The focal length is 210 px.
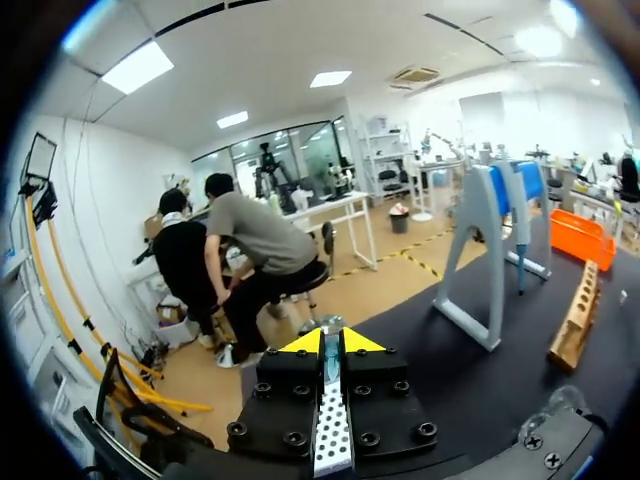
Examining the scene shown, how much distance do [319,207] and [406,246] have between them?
1.18 m

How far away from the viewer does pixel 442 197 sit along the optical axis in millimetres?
3743

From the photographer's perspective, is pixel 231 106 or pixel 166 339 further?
pixel 231 106

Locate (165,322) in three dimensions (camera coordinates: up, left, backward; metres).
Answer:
(-0.660, 1.514, -1.426)

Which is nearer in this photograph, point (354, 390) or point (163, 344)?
point (354, 390)

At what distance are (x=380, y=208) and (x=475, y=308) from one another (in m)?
3.71

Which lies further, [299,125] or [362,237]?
[299,125]

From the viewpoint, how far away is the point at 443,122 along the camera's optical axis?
4.55 m

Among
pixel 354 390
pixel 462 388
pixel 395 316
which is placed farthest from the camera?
pixel 395 316

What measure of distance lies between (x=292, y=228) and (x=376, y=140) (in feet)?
13.24

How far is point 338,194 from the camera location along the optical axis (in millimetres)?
1960

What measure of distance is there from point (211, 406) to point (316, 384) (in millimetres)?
1500

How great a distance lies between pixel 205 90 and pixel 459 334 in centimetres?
339.6

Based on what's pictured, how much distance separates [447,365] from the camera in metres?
0.26

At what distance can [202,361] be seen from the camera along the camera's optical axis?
131.7 centimetres

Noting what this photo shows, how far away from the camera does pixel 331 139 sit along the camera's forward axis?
17.388ft

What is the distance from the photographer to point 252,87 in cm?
238.7

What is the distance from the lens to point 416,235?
2489mm

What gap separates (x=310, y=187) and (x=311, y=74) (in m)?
2.34

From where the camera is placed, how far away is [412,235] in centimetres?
251.7

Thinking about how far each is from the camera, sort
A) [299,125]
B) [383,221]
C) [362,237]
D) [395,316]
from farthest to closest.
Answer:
[299,125], [383,221], [362,237], [395,316]

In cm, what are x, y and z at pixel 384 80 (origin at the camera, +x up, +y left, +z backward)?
(337.8, -106.4, -311.5)

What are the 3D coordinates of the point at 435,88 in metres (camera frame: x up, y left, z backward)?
(3.590, -2.315, -3.244)
